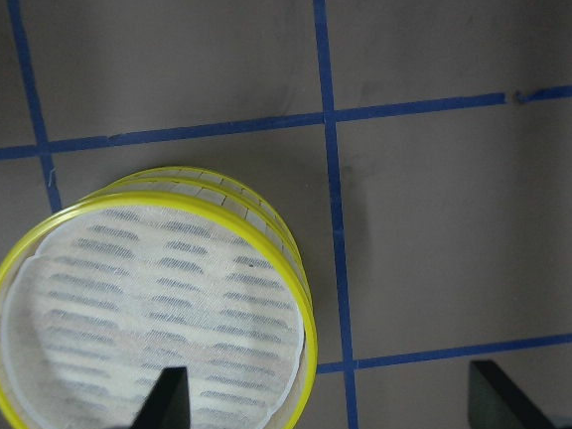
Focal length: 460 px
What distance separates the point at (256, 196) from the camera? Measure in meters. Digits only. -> 0.393
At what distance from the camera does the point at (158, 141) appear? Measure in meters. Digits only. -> 0.394
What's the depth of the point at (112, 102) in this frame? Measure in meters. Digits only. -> 0.385
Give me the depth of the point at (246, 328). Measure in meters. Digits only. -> 0.349
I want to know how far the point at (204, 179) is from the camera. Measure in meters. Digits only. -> 0.365
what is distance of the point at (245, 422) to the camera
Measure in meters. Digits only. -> 0.367
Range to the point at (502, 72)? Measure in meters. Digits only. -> 0.387
